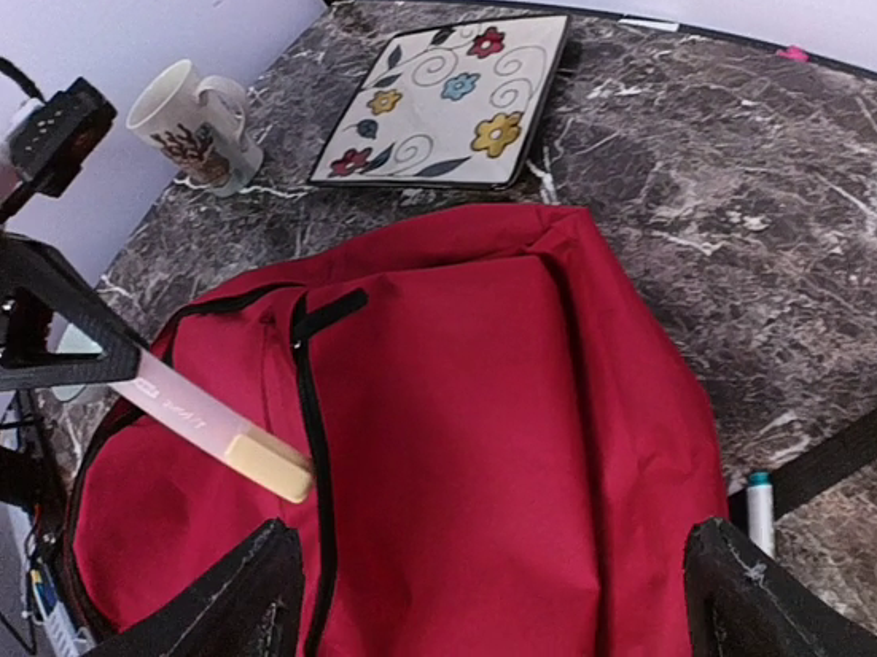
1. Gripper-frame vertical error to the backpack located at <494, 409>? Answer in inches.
Down: 3.8 in.
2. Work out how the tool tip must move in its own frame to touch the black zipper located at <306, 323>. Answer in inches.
Left: 3.9 in; down: 2.1 in; forward: 6.9 in.
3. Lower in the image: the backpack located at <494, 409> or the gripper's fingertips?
The gripper's fingertips.
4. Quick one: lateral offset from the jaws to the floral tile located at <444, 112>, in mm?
Left: 44 mm.
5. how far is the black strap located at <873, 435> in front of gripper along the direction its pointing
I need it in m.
About 0.114 m.
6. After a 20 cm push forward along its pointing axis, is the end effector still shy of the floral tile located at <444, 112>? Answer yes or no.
Yes.
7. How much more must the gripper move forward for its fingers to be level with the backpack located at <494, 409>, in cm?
About 16.0 cm.
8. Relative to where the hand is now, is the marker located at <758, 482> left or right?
Right.
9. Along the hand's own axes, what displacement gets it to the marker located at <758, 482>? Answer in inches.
Right: 5.3 in; down: 4.3 in; forward: 4.3 in.
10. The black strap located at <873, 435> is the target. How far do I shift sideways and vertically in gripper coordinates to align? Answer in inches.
Right: 8.0 in; down: 3.6 in.
